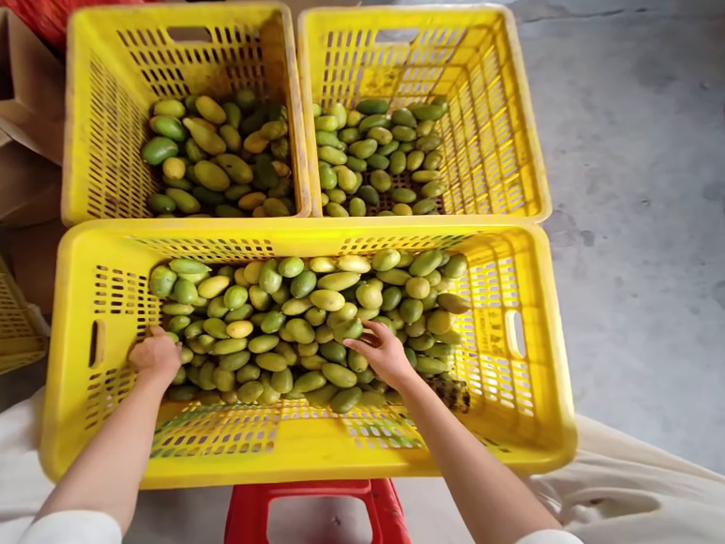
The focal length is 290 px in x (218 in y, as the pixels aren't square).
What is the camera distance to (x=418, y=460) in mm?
334

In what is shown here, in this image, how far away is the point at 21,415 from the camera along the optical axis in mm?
269

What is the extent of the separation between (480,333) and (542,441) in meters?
0.197

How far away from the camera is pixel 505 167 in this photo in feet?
1.871

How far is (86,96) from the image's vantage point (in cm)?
41.5

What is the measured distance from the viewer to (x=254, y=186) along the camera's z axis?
2.112ft

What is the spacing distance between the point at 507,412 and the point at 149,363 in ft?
1.795

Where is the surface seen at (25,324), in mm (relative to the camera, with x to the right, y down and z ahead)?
(-747, 151, 503)

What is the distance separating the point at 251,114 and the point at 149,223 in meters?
0.485

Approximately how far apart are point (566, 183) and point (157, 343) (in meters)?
1.057

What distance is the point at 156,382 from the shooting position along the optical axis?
0.317 meters

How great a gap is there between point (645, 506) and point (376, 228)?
401 millimetres

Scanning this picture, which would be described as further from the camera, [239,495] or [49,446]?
[239,495]

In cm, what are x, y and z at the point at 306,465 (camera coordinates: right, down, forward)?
(-6.3, 29.3, 30.0)

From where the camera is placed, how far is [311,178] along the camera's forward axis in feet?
1.433

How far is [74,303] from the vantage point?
11.70 inches

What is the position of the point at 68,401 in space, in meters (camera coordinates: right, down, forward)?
(-0.355, 0.207, 0.272)

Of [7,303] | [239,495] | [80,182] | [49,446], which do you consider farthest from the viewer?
[7,303]

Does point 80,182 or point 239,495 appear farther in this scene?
point 239,495

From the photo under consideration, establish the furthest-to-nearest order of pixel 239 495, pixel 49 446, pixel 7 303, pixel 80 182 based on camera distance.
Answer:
pixel 7 303 → pixel 239 495 → pixel 80 182 → pixel 49 446

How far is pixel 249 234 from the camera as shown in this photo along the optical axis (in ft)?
1.272

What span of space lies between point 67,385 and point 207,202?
0.517m
